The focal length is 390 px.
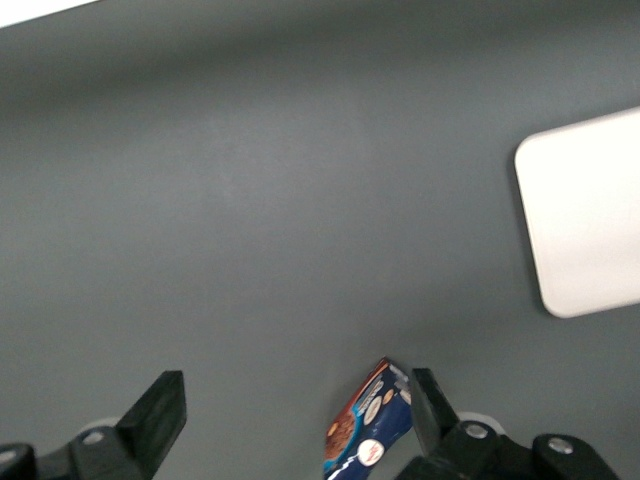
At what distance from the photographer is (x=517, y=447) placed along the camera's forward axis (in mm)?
103

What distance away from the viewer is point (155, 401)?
0.412 feet

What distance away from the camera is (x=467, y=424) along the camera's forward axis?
106 millimetres

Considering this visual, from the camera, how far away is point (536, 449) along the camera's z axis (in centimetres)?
9.5

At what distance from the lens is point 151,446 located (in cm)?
12.1

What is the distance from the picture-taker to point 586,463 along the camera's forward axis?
89 mm

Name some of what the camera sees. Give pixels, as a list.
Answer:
- tray [585, 215]
- box [366, 421]

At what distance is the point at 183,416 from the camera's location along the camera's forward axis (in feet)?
0.484

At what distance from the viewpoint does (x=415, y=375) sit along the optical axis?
0.140 m

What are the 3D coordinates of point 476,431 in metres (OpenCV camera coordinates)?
(0.041, 0.049, 0.102)

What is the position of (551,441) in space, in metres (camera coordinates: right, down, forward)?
(0.057, 0.049, 0.096)
